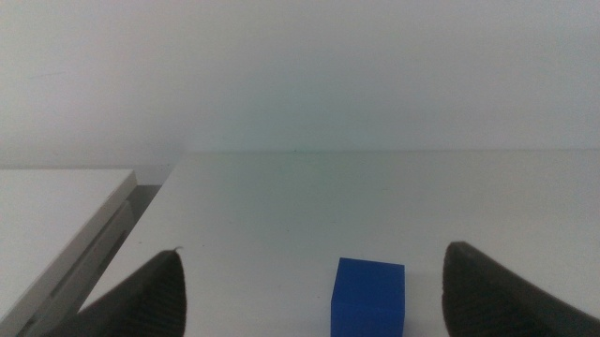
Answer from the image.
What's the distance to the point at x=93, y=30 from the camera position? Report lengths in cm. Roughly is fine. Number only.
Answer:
57
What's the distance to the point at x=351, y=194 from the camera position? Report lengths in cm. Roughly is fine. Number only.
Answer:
52
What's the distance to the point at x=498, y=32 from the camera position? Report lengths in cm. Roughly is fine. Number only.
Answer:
55
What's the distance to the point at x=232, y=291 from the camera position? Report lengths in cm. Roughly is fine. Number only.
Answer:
38
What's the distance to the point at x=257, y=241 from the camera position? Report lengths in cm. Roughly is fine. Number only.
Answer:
44
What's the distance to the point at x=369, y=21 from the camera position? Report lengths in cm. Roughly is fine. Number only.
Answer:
55
